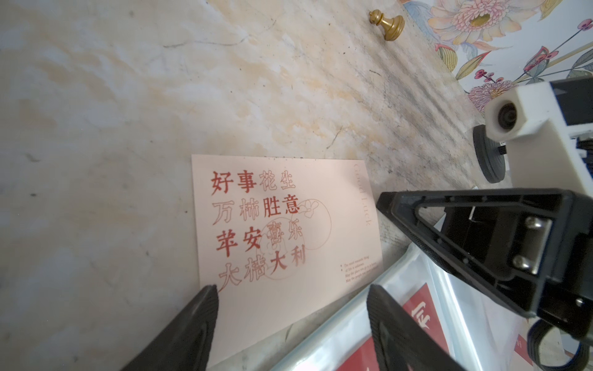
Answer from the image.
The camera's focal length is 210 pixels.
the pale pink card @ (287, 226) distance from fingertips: 4.2 cm
